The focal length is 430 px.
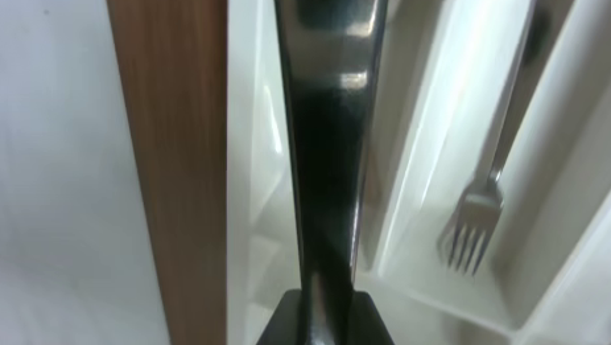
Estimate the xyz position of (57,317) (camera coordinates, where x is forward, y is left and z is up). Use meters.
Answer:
(0.404, 0.227, -0.133)

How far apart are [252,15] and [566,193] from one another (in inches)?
8.58

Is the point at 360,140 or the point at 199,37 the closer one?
the point at 360,140

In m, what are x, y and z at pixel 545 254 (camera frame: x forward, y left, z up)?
(0.267, -0.153, -0.052)

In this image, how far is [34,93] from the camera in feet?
1.015

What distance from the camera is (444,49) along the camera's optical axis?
0.215 m

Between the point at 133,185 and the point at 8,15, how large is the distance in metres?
0.202

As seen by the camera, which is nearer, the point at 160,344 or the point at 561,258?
the point at 561,258

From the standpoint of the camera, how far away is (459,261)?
31.2 cm

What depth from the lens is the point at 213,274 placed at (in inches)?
18.92

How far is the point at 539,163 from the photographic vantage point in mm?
261

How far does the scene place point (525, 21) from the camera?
0.738ft

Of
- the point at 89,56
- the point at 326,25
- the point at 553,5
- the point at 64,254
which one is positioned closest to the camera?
the point at 326,25

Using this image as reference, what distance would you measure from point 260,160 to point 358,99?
242 mm

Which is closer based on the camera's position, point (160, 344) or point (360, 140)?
point (360, 140)

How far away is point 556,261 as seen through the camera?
0.835 ft

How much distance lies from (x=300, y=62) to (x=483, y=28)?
0.679 ft

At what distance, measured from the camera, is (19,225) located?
1.101 feet

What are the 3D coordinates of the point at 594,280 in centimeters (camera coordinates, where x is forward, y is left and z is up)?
(28.8, -19.9, -7.5)

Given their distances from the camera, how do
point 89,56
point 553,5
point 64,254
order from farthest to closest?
point 64,254 > point 89,56 > point 553,5

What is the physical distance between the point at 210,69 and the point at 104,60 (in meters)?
0.096

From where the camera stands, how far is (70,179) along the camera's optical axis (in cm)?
36.5

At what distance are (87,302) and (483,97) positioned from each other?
0.408m
